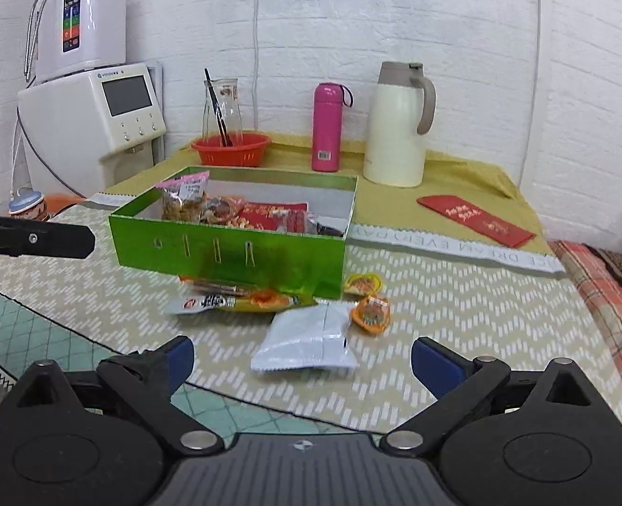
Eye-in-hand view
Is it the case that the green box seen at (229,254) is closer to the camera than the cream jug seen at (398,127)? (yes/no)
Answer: Yes
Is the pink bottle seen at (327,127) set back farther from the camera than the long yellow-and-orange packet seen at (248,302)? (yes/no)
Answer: Yes
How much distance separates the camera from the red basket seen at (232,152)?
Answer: Roughly 70.8 cm
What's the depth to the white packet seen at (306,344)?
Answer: Roughly 25.8 cm
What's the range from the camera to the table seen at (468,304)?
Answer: Roughly 35.4 cm
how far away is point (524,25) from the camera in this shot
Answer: Roughly 55.2 cm
